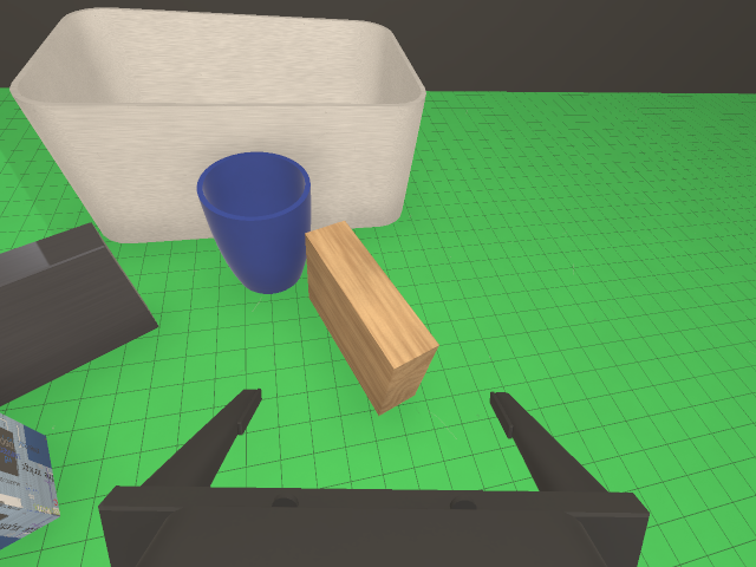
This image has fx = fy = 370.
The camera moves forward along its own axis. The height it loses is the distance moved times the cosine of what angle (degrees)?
38 degrees
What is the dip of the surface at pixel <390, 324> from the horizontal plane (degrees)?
0 degrees
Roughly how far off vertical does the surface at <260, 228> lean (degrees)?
0 degrees
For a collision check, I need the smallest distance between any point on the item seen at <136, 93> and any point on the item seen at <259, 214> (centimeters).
0.6 cm
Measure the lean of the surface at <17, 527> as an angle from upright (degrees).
0 degrees
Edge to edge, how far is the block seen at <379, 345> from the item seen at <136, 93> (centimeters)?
6.7 cm
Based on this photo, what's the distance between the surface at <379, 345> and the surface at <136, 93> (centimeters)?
37.9 cm
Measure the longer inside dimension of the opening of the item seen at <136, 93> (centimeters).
27.1 cm
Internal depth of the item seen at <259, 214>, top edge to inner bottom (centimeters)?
8.1 cm
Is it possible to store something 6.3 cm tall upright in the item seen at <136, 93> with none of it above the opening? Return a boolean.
true
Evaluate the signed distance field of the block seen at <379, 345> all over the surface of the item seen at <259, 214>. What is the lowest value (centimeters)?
0.9 cm
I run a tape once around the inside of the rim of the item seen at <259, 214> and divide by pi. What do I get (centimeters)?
6.6 cm
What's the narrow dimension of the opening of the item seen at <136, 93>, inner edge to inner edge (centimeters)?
16.3 cm
